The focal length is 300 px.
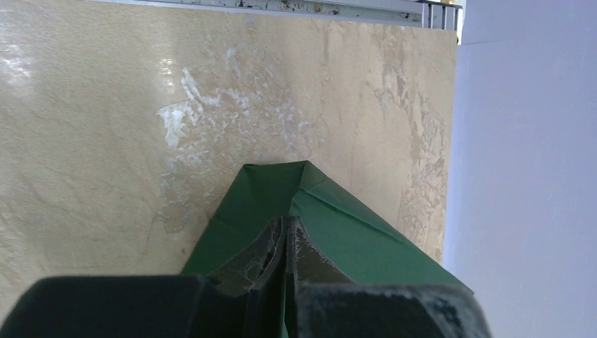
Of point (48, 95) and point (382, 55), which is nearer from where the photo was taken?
point (48, 95)

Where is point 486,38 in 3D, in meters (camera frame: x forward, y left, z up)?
(0.339, -0.208, 0.151)

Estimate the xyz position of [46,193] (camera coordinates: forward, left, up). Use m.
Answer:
(0.138, 0.118, -0.010)

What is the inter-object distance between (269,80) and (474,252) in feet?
1.20

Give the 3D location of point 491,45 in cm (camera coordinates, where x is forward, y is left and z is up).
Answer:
(33.7, -21.2, 14.2)

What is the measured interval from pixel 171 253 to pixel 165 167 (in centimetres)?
5.2

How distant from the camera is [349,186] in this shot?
0.877 feet

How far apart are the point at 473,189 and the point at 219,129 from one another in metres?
0.34

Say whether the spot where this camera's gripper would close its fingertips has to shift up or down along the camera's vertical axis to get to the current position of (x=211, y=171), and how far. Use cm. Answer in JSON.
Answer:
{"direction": "up", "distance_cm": 2.4}

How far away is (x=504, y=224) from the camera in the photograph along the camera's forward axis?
0.37 meters

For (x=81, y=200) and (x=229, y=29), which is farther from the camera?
(x=229, y=29)

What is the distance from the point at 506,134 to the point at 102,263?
1.302ft

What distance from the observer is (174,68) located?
0.16 m

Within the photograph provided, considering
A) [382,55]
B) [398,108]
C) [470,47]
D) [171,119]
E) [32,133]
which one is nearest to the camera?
[32,133]

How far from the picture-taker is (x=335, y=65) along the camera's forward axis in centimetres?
23.2

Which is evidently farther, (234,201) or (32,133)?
(234,201)

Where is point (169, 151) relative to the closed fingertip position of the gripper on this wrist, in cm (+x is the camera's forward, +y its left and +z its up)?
(2.0, 6.7, 3.6)

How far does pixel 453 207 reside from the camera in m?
0.41

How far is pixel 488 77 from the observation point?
34.6 cm

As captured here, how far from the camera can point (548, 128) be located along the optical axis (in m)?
0.31

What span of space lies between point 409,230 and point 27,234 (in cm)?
32.6

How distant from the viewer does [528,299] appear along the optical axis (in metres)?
0.36

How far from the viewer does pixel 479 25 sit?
0.34 meters

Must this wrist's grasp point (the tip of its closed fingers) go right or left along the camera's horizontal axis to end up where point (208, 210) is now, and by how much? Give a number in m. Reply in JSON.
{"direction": "left", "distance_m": 0.052}

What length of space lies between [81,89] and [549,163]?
406 mm

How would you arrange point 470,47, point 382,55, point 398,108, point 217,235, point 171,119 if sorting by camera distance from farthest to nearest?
point 470,47
point 398,108
point 382,55
point 217,235
point 171,119

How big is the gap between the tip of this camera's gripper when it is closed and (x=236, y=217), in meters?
0.05
